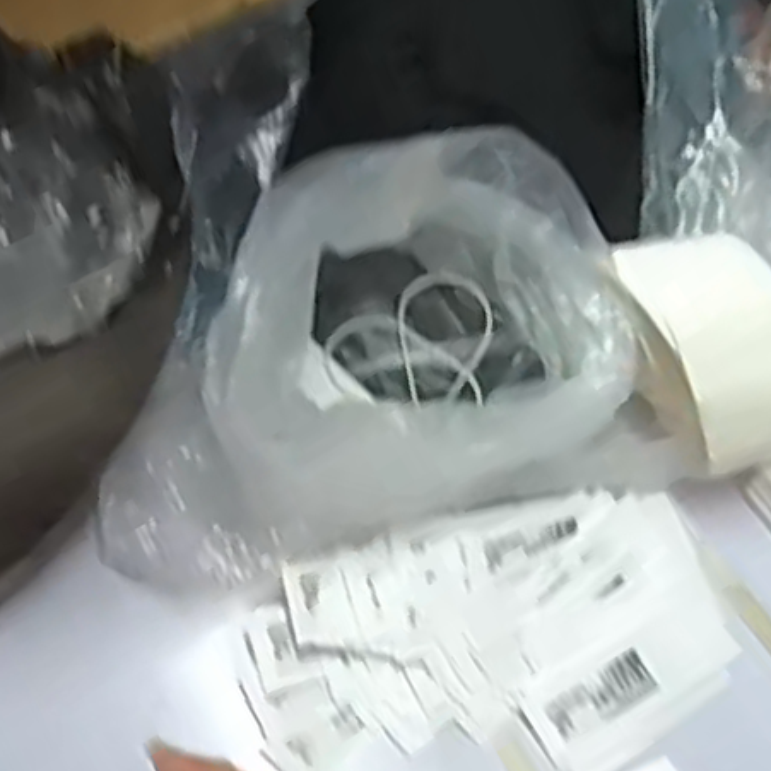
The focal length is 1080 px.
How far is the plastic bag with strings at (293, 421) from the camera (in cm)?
41.0
